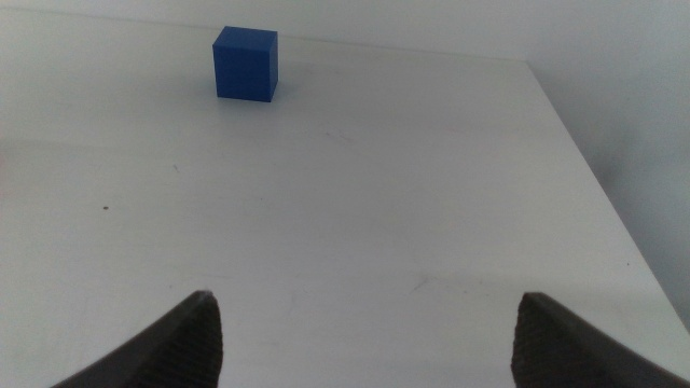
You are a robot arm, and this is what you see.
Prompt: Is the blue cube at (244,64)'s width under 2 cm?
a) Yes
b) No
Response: b)

